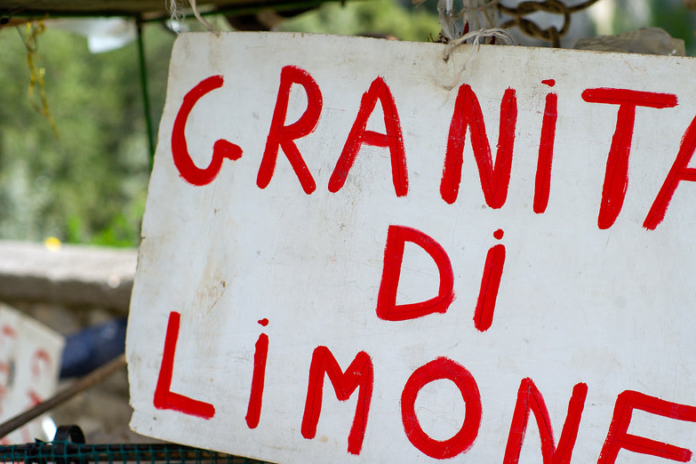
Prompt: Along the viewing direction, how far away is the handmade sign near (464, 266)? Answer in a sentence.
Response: It's roughly 3.1 ft from the lens.

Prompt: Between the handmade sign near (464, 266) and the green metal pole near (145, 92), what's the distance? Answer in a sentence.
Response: That's roughly 2.5 ft.

